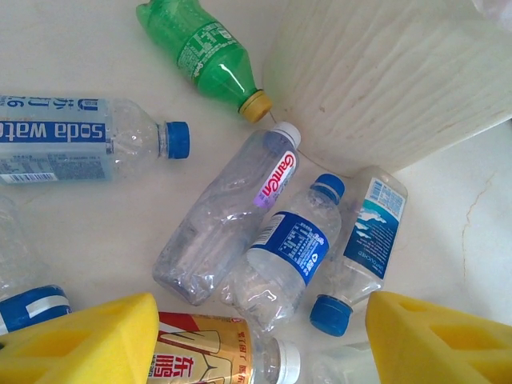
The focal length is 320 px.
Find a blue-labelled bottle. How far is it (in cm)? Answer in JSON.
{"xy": [56, 139], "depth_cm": 21.5}
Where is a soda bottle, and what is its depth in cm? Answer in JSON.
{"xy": [218, 230], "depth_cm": 23.7}
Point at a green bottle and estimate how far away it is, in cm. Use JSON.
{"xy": [210, 56], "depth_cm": 28.5}
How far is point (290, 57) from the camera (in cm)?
28.5
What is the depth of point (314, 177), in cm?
34.1
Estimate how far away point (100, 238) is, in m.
0.253
